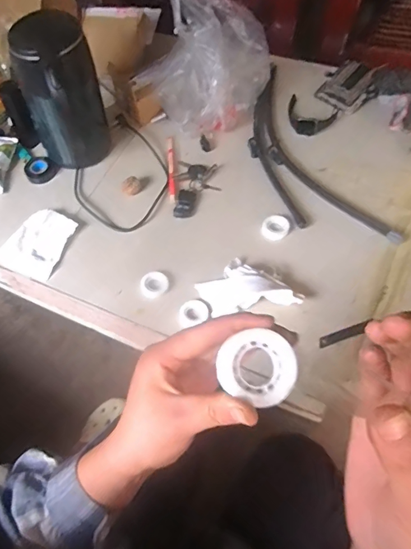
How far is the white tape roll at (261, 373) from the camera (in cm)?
27.0
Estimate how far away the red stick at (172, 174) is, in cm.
87.3
